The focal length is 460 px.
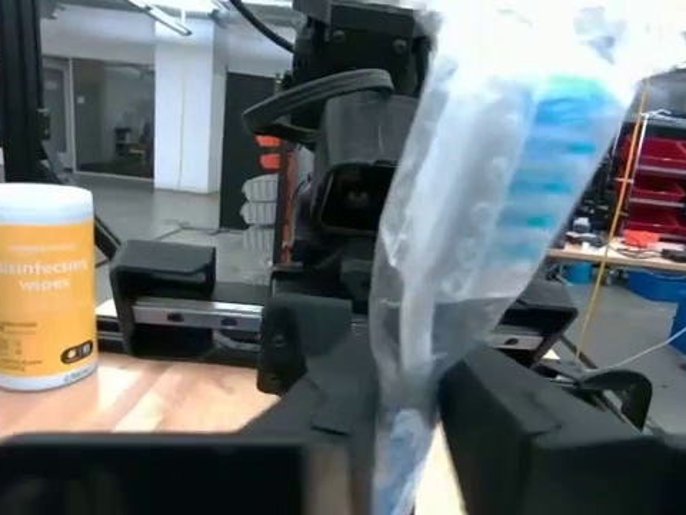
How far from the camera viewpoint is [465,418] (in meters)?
0.081

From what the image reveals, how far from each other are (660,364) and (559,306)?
350.5 cm

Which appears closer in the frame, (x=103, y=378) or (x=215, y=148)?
(x=103, y=378)

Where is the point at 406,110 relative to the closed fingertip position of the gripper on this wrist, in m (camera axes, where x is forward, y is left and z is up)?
(0.061, -0.009, 0.073)

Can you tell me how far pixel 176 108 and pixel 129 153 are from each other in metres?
0.795

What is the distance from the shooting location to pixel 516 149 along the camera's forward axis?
6.7 cm

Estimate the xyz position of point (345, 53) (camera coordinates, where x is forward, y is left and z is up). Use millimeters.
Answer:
(198, -1, 87)

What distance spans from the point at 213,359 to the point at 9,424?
0.727 ft

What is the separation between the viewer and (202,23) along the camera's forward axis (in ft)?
16.007

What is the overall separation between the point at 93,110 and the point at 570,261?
517.1 centimetres

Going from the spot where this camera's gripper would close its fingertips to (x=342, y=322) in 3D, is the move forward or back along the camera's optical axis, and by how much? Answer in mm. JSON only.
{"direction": "forward", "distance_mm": 56}

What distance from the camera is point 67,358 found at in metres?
0.521

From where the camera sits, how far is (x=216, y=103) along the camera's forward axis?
16.587 feet

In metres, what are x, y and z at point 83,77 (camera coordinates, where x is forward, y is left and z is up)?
(5.125, 2.822, 1.953)

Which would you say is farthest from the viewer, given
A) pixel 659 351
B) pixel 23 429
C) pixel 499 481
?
pixel 659 351

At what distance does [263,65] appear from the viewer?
4.961 meters

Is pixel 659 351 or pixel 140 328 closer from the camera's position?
pixel 140 328

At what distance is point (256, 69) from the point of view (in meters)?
4.965

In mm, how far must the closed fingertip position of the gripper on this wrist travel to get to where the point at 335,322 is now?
58

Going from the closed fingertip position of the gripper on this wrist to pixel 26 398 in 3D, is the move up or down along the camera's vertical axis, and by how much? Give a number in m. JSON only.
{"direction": "down", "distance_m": 0.130}

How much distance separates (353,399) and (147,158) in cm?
580.3

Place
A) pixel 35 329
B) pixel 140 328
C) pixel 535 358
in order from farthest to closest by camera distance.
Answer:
pixel 35 329 → pixel 535 358 → pixel 140 328

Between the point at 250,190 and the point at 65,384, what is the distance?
2.601 m

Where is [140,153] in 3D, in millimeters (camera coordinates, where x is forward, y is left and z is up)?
(5310, 2281, 1170)

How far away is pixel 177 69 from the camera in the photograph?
16.360 feet

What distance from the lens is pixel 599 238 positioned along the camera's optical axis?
251.1cm

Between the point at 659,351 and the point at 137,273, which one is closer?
the point at 137,273
